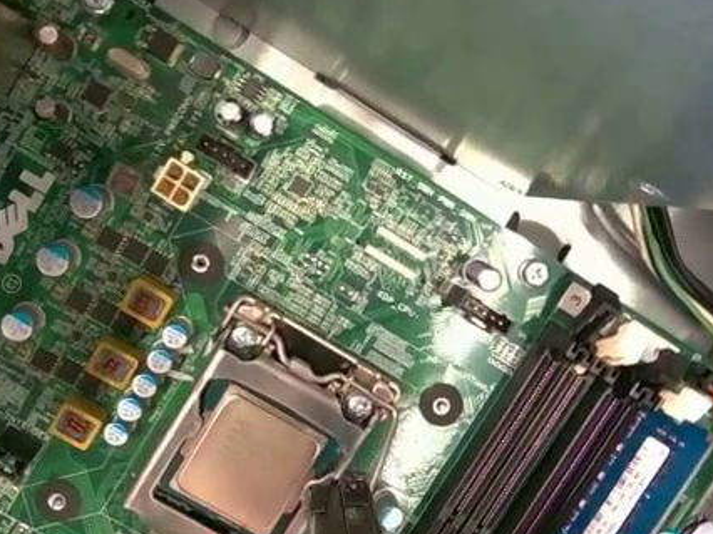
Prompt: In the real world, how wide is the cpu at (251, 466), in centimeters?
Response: 3.1 centimeters

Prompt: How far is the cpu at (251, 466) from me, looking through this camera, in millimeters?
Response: 173 millimeters

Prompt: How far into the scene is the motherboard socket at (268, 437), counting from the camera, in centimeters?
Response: 17.2 centimeters

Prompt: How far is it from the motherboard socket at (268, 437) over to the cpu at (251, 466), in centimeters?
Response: 0.9 centimeters

